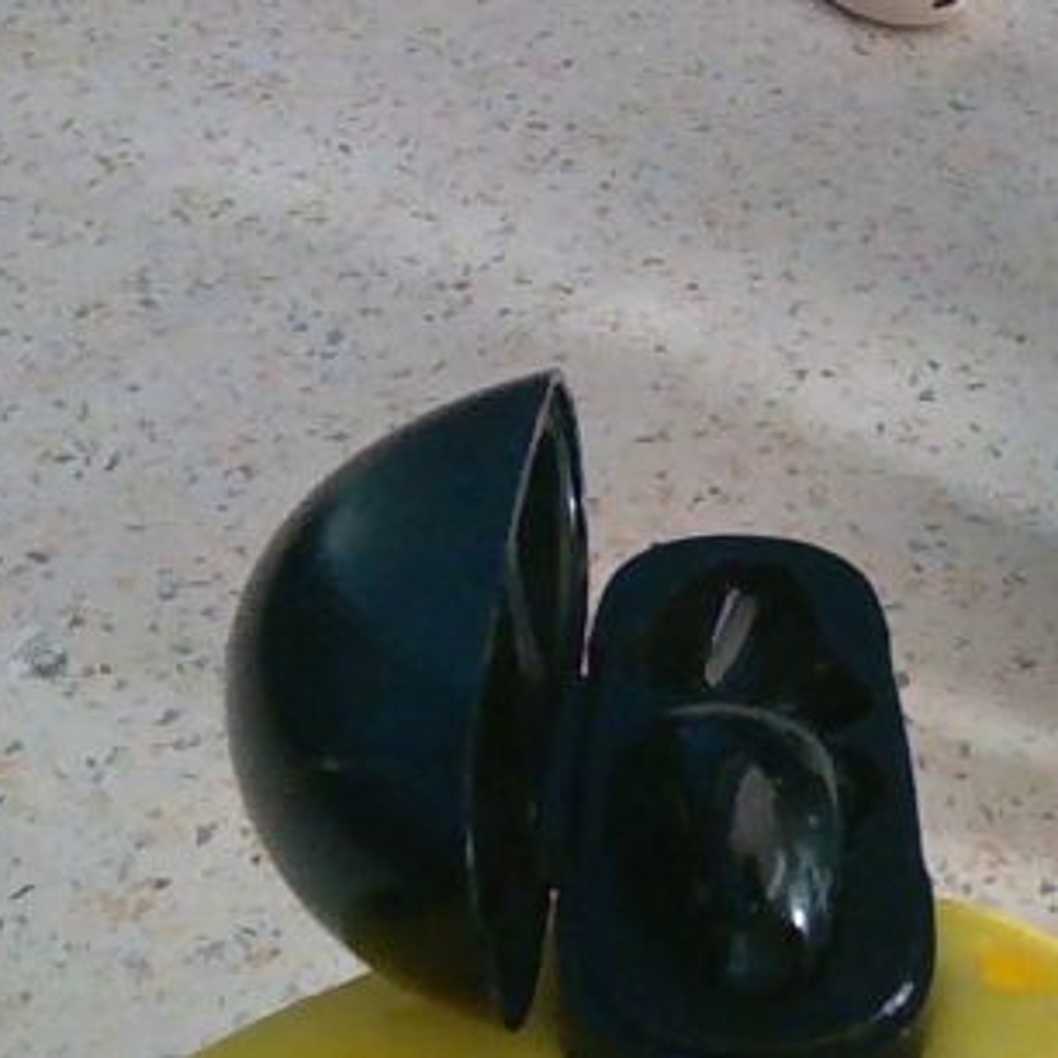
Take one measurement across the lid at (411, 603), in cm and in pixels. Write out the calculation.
True size ≈ 3.1 cm
Edge pixels: (366, 958), (436, 412)
Size in pixels = √((436 - 366)² + (958 - 412)²) = 550 px
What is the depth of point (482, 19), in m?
0.34
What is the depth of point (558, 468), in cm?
8.9
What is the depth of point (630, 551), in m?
0.24
